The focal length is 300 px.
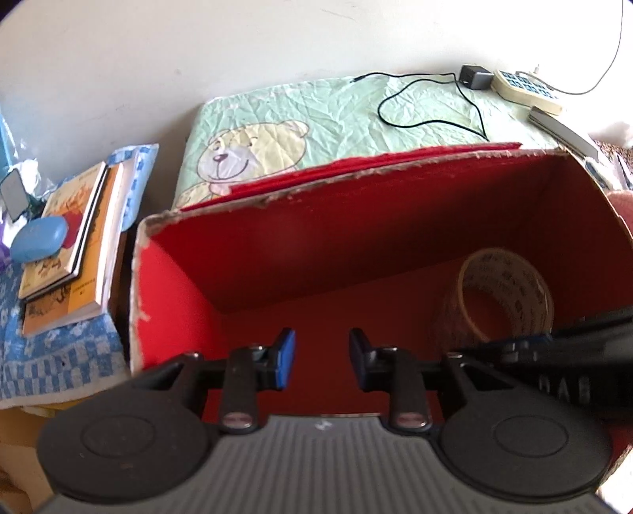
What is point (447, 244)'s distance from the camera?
0.227m

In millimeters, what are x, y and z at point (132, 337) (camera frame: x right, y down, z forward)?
(-78, 30, 97)

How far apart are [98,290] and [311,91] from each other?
0.425 m

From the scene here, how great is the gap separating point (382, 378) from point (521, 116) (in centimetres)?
55.2

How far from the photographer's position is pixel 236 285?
0.198m

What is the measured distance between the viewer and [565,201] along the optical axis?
17.1 centimetres

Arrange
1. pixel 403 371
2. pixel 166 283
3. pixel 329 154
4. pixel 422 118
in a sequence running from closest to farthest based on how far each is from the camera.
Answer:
1. pixel 403 371
2. pixel 166 283
3. pixel 329 154
4. pixel 422 118

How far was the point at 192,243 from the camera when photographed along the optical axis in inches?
5.81

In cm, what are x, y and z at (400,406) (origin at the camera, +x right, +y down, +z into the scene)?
(1.8, 3.6, 6.5)

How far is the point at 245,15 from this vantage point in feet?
1.066

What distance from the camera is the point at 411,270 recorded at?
250mm

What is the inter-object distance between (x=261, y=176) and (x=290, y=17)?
0.957 ft

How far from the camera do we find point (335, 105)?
400mm

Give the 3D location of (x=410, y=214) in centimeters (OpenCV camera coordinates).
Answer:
(5.3, -3.1, 17.9)

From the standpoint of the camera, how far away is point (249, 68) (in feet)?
1.342

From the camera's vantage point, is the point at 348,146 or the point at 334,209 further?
the point at 348,146

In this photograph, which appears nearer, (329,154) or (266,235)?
(266,235)

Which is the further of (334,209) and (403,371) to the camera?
(334,209)

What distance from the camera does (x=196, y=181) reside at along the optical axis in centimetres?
32.5

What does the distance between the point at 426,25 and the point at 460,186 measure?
443 millimetres

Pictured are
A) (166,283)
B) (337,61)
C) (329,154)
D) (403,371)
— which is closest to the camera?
(403,371)

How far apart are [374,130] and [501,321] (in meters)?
0.283

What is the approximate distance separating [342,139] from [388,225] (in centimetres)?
21.7
